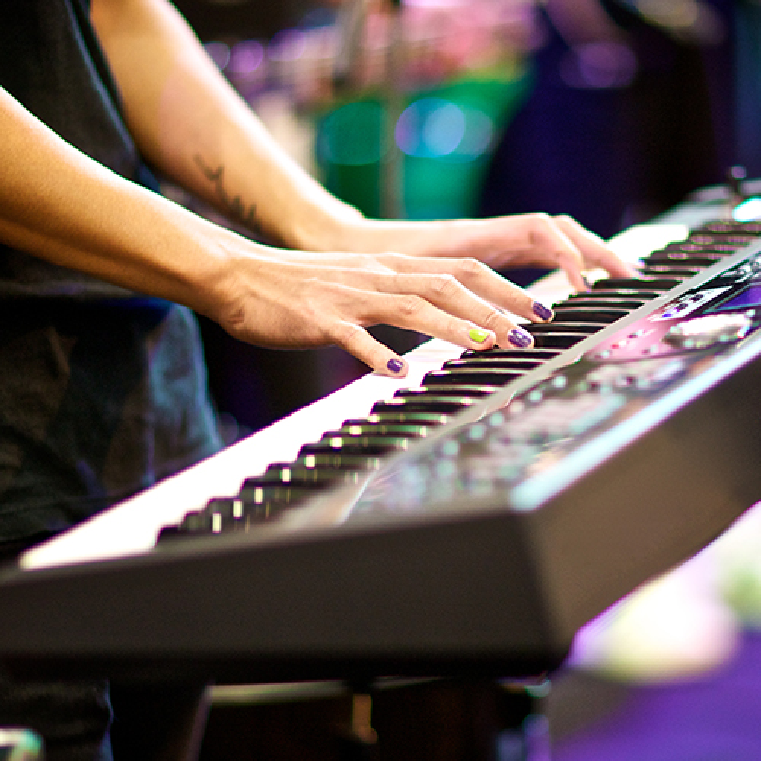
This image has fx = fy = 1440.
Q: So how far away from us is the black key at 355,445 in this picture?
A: ~0.982 metres
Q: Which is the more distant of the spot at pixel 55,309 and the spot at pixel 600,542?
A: the spot at pixel 55,309
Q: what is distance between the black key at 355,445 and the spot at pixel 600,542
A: ~0.201 metres
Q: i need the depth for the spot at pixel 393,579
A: ~0.840 metres
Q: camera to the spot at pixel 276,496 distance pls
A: ~0.930 metres
